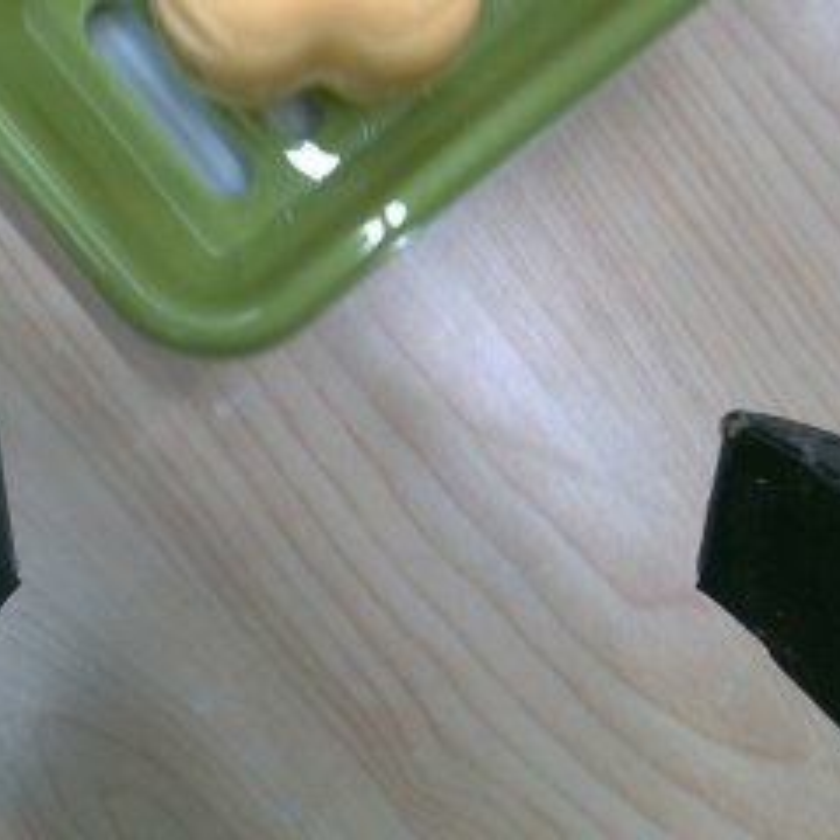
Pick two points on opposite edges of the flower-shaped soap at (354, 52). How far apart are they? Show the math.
Real span ≈ 4.6 cm
Edges: (173, 52), (456, 52)
Apparent span = 456 − 173 = 283 px
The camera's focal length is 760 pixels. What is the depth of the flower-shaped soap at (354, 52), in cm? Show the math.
Distance = focal length × real span / apparent span = 760 × 4.6 / 283 = 12.4 cm
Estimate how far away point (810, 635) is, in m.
0.075
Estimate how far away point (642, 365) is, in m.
0.166
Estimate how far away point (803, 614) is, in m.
0.076
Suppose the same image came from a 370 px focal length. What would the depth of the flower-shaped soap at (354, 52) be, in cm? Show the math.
Distance = focal length × real span / apparent span = 370 × 4.6 / 283 = 6.0 cm
